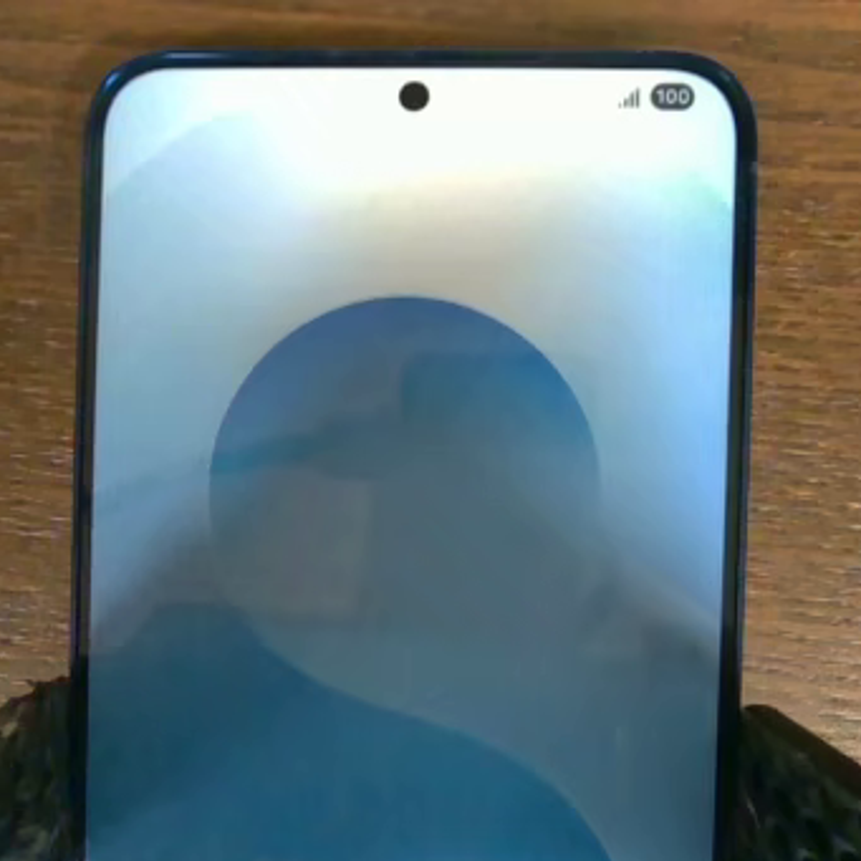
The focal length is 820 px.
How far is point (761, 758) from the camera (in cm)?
8.9
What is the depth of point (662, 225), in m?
0.09
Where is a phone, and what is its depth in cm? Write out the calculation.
Pixel: (410, 544)
Endpoints: (77, 477), (744, 484)
Size in pixels = √((744 - 77)² + (484 - 477)²) = 667 px
True size ≈ 7.2 cm
Distance from the camera = focal length × true size / size in pixels = 820 × 7.2 / 667 = 8.9 cm
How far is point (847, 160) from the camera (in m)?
0.10
